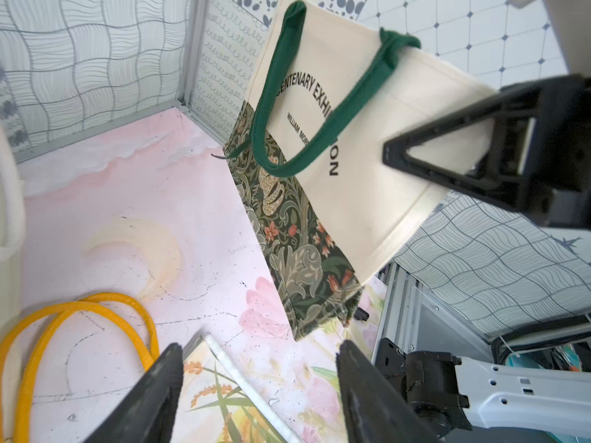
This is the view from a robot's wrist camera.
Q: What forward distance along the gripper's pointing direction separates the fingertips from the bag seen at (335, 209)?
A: 13.1 cm
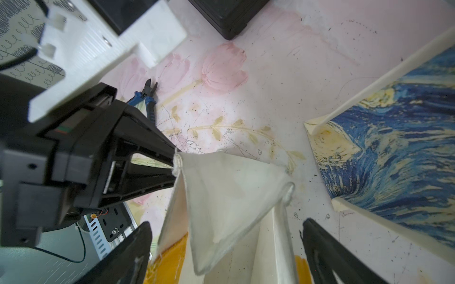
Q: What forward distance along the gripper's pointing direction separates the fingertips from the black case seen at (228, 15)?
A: 30.0 cm
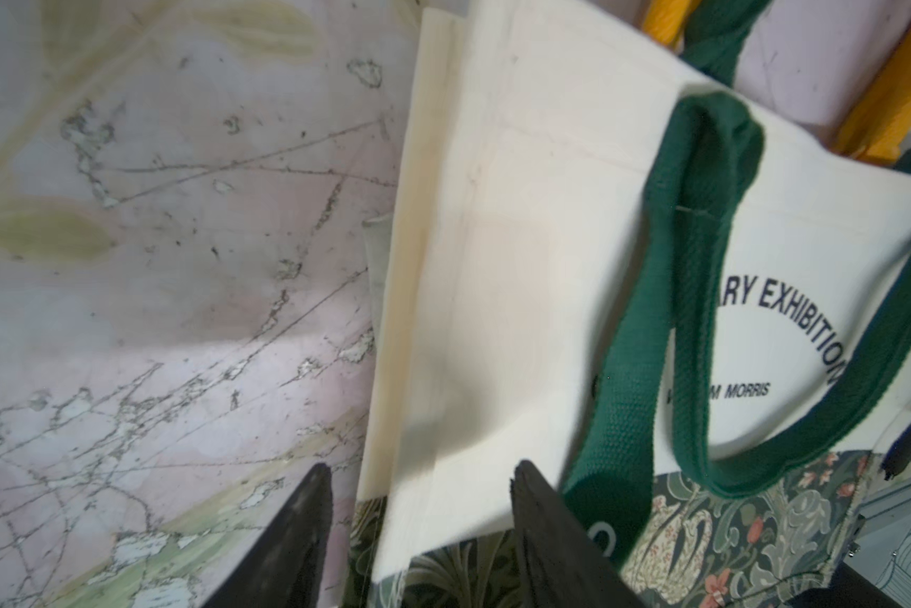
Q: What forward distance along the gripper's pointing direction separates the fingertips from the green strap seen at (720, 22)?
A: 5.7 cm
